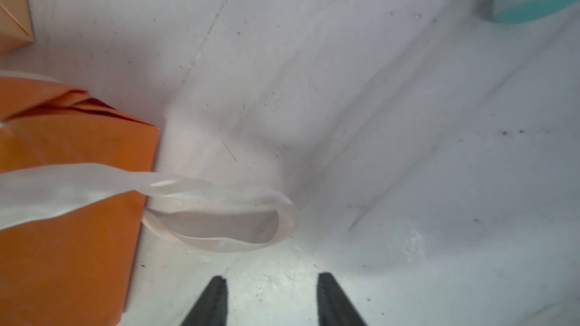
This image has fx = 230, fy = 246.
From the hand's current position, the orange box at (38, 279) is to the left.
